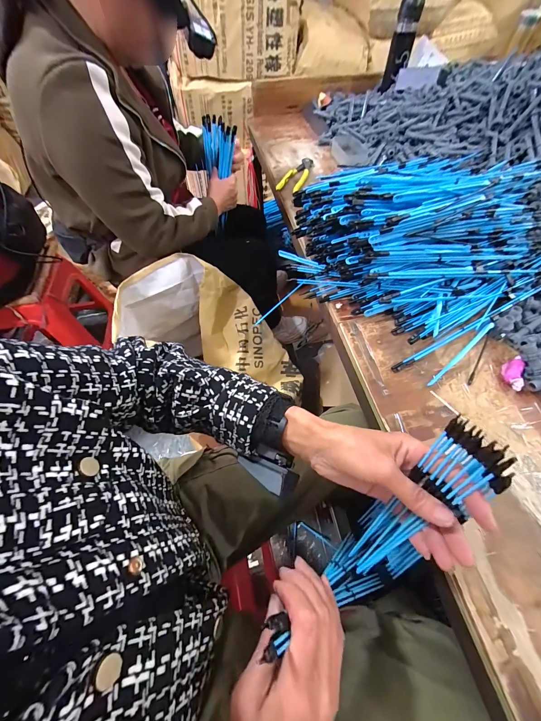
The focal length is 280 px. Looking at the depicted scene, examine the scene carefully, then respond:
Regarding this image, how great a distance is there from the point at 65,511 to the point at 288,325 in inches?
39.07

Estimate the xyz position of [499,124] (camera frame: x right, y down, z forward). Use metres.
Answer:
(0.532, -0.548, 0.651)

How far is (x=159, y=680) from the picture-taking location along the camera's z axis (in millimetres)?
186

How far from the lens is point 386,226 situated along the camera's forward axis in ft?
1.26

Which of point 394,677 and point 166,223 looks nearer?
point 394,677

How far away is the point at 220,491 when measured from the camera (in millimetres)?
426

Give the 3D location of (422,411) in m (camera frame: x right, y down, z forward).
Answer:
(0.200, 0.067, 0.369)

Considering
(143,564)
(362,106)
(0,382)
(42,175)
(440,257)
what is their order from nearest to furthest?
1. (0,382)
2. (143,564)
3. (440,257)
4. (42,175)
5. (362,106)

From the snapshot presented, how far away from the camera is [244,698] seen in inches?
7.75

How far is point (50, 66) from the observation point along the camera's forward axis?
0.44 meters

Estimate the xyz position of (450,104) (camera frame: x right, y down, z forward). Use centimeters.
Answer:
(47.3, -67.5, 74.0)

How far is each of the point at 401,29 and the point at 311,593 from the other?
1.39 m

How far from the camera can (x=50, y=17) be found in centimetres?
42.7

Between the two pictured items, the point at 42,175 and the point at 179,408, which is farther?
the point at 42,175

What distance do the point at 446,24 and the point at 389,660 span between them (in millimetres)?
3016

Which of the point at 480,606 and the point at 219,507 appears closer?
the point at 480,606

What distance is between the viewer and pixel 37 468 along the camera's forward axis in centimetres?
19.2

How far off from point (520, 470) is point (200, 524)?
0.42 metres

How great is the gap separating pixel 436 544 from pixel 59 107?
77.2 cm

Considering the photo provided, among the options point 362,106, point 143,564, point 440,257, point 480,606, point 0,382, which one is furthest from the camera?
point 362,106

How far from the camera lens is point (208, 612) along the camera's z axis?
23.5 cm

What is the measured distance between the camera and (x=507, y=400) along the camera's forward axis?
376 millimetres

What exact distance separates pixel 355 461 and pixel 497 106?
929 mm
